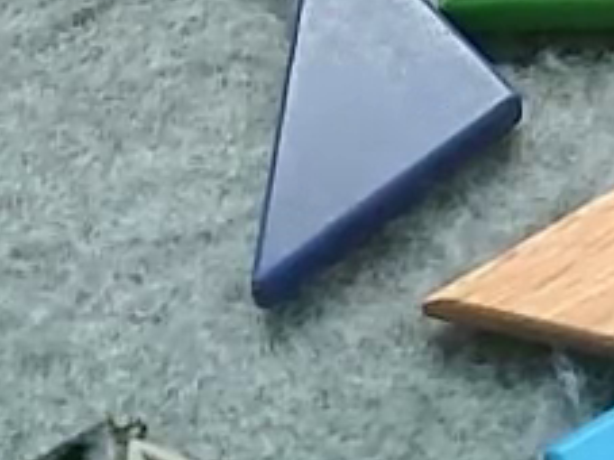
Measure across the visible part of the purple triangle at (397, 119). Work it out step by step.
True size ≈ 3.1 cm
Edge pixels: (281, 100), (500, 137)
Size in the image = √((500 - 281)² + (137 - 100)²) = 222 px
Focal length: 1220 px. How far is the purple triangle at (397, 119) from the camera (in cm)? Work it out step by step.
Depth = focal length × true size / size in the image = 1220 × 3.1 / 222 = 17.0 cm
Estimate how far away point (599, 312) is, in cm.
15.5
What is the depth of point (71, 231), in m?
0.188
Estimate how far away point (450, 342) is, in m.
0.168
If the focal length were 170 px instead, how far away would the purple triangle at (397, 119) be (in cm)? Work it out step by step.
Depth = focal length × true size / size in the image = 170 × 3.1 / 222 = 2.4 cm
